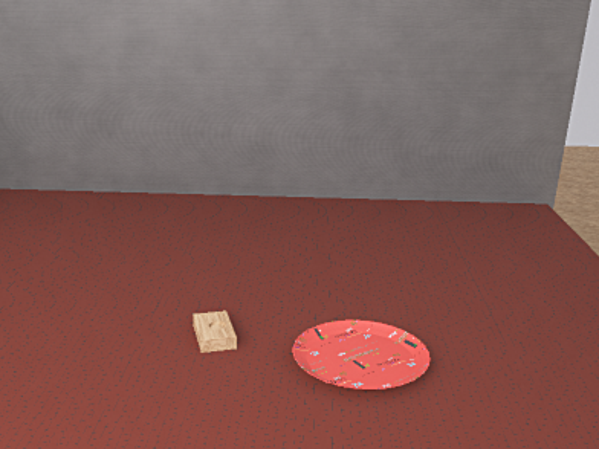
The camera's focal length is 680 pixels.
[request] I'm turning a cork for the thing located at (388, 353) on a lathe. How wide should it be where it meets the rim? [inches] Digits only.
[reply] 5
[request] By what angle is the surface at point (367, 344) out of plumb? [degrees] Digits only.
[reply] 90
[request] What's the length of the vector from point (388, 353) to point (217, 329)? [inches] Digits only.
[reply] 7
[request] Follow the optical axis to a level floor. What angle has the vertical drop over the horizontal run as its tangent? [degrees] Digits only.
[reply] 19
